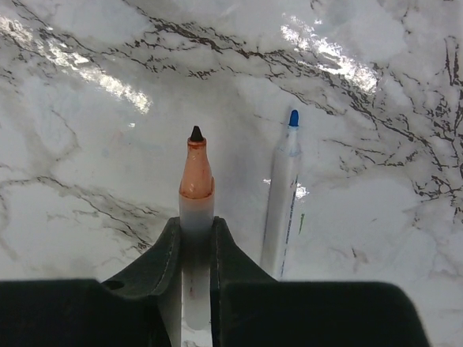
Do we move right or left to line up with the uncapped blue-tipped pen?
[1] right [2] left
=> 1
please estimate depth for the uncapped blue-tipped pen
[1] 0.282 m [2] 0.168 m
=> 2
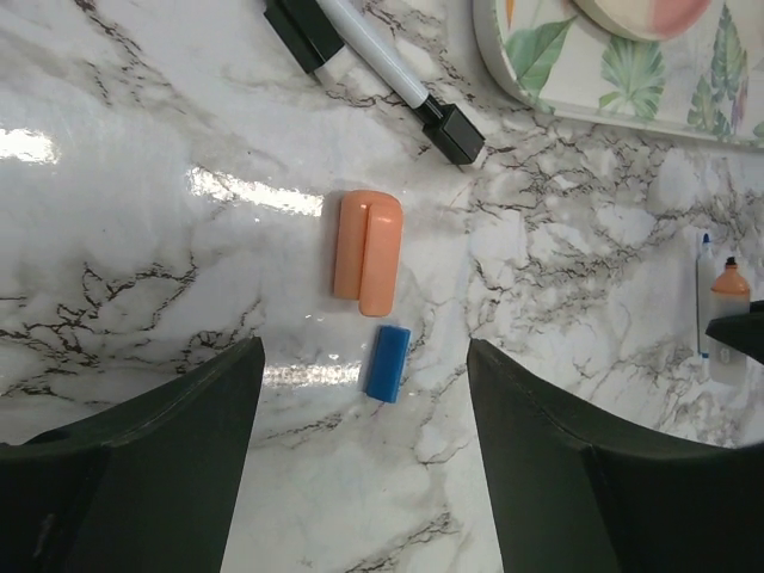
please estimate depth for the smaller blue pen cap @ [386, 362]
[1] 0.070 m [2] 0.189 m [3] 0.115 m [4] 0.310 m
=> 2
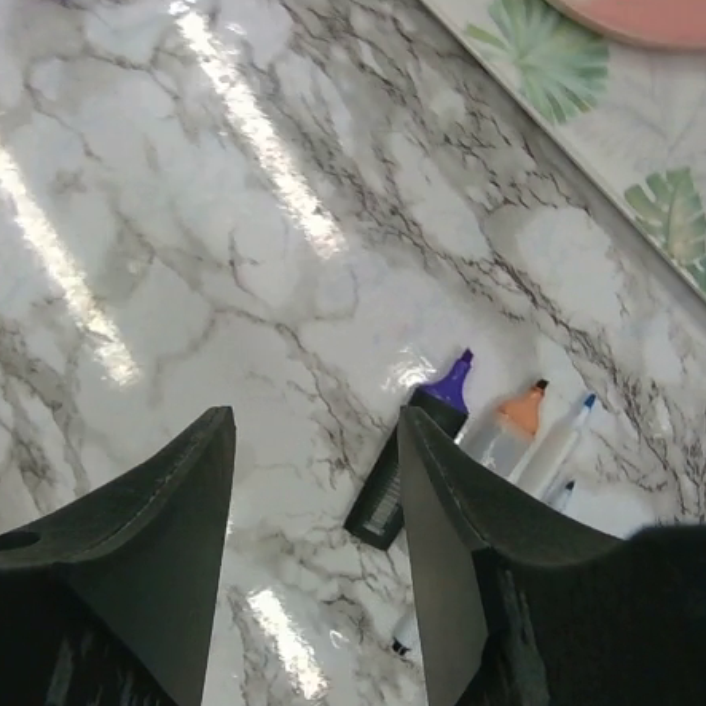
please estimate depth for the uncapped pens @ [515, 419]
[1] 0.049 m [2] 0.159 m [3] 0.286 m [4] 0.089 m
=> 3
